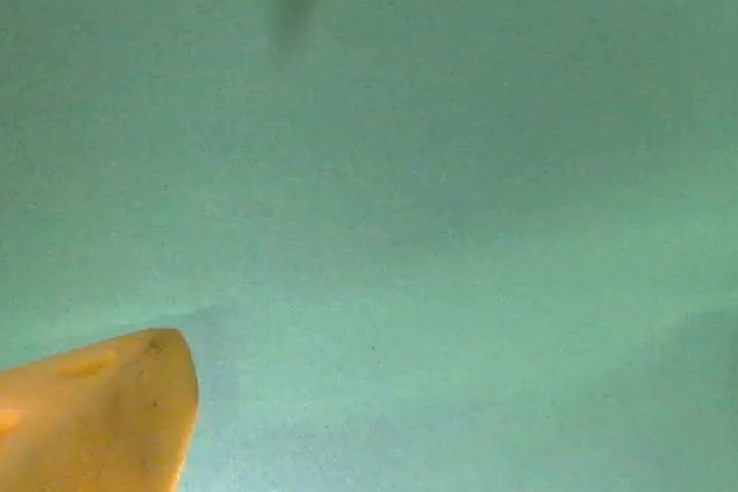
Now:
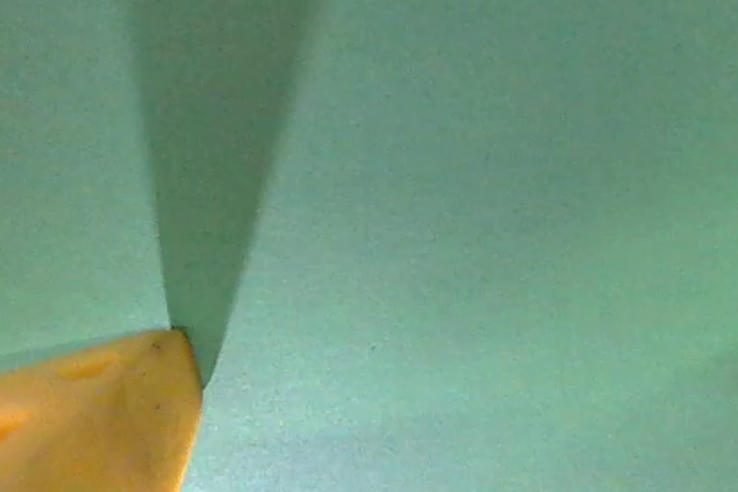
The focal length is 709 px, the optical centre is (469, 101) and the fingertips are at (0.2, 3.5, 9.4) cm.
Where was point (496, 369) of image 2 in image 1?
[483, 352]
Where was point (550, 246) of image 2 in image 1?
[531, 230]
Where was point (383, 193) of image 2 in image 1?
[375, 185]
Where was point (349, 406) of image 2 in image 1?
[347, 396]
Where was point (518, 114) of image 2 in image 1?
[507, 105]
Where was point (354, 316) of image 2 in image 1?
[350, 307]
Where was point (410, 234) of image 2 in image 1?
[402, 223]
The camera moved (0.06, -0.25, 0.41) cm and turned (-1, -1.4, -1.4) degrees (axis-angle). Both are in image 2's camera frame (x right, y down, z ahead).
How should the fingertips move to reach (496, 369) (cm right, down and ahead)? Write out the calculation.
Same point in image 1: (483, 352)
Lens distortion: small
With the camera's turn undone = (483, 352) rotated by (1, 1.4, 1.4) degrees = (494, 339)
Disparity in y = 339 − 369 = -30 px
Pixels from centre = 339 − 101 = 238 px
Depth = (focal length × move down − pixels from centre × move ahead) / disparity = (709 × (-0.25) − 238 × 0.41) / (-30) = (-177.25 − 97.58) / (-30) = -274.83 / (-30) = 9.2 cm
Right of the camera = (x − centre x) × depth / focal length = (496 − 469) × 9.2 / 709 = 0.4 cm
Down from the camera = (y − centre y) × depth / focal length = (369 − 101) × 9.2 / 709 = 3.5 cm
Offset = (right, down, depth) − fingertips = (0.4, 3.5, 9.2) − (0.2, 3.5, 9.4) = (0.2, 0.0, -0.2) cm
Between the fingers? yes
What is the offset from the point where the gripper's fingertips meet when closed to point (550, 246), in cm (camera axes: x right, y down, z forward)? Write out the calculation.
Same point in image 1: (531, 230)
Lens distortion: small
With the camera's turn undone = (531, 230) rotated by (1, 1.4, 1.4) degrees = (545, 219)
Disparity in y = 219 − 246 = -27 px
Pixels from centre = 219 − 101 = 118 px
Depth = (focal length × move down − pixels from centre × move ahead) / disparity = (709 × (-0.25) − 118 × 0.41) / (-27) = (-177.25 − 48.38) / (-27) = -225.63 / (-27) = 8.4 cm
Right of the camera = (x − centre x) × depth / focal length = (550 − 469) × 8.4 / 709 = 1.0 cm
Down from the camera = (y − centre y) × depth / focal length = (246 − 101) × 8.4 / 709 = 1.7 cm
Offset = (right, down, depth) − fingertips = (1.0, 1.7, 8.4) − (0.2, 3.5, 9.4) = (0.8, -1.8, -1.0) cm
Between the fingers? no
